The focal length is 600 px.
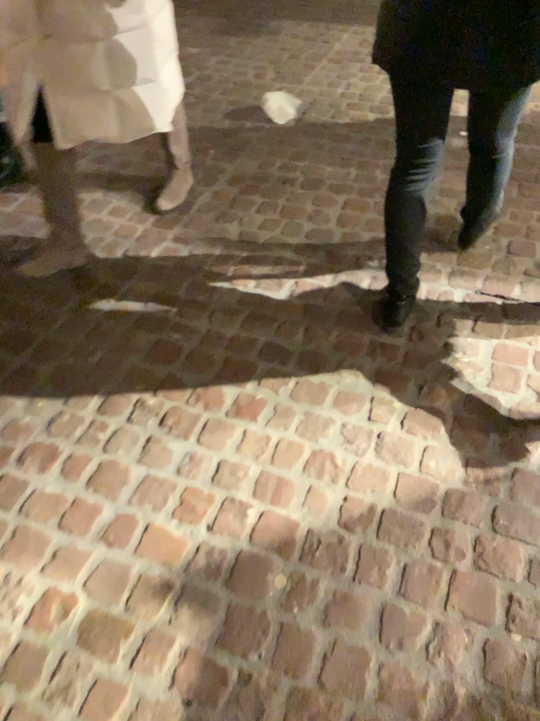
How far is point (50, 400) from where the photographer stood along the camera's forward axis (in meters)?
1.72

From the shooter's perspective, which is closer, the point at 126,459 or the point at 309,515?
the point at 309,515

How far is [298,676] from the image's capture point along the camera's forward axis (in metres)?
1.17

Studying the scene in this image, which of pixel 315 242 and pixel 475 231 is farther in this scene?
pixel 315 242

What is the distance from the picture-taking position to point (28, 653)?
123 cm

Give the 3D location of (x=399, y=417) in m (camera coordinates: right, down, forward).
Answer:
(0.35, 0.17, 1.60)

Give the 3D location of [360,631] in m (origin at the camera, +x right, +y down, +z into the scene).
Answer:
(0.18, 0.56, 1.22)

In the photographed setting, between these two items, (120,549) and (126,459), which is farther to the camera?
(126,459)

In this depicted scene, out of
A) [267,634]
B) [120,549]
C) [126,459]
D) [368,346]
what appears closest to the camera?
[267,634]

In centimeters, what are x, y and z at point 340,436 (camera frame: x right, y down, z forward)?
(19, 22, 157)

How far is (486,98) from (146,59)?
3.14 ft

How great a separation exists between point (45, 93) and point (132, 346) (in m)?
0.76

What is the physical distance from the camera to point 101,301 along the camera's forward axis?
200 centimetres

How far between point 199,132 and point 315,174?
669mm

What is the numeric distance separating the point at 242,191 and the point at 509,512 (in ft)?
5.32

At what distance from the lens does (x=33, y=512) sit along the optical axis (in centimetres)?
146

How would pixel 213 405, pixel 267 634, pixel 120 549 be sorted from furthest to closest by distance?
pixel 213 405
pixel 120 549
pixel 267 634

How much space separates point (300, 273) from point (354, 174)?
0.70 metres

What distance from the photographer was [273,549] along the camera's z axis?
135 centimetres

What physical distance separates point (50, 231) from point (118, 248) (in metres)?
0.29

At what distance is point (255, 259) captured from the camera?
213 centimetres

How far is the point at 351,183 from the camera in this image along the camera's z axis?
96.9 inches

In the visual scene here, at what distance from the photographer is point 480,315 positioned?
1.87 meters
